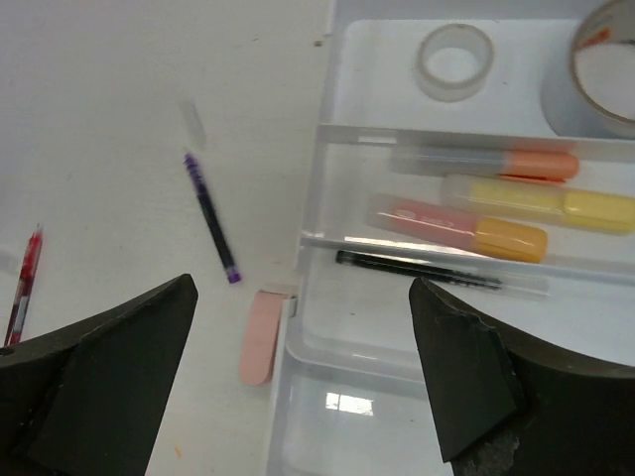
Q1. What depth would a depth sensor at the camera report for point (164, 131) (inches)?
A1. Estimated at 13.3 inches.

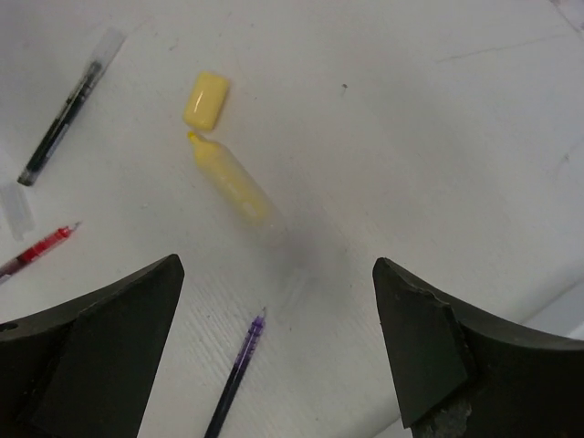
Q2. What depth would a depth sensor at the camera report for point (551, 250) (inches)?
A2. Estimated at 10.3 inches.

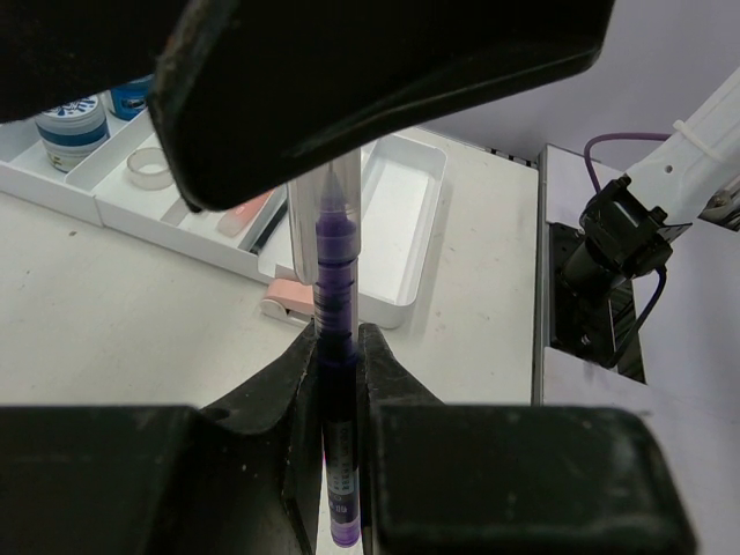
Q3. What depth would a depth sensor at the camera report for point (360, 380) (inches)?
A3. Estimated at 3.7 inches.

